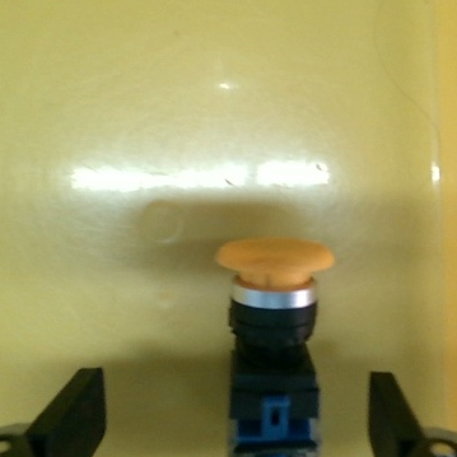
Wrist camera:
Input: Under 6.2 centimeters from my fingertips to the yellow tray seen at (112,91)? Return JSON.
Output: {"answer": false}
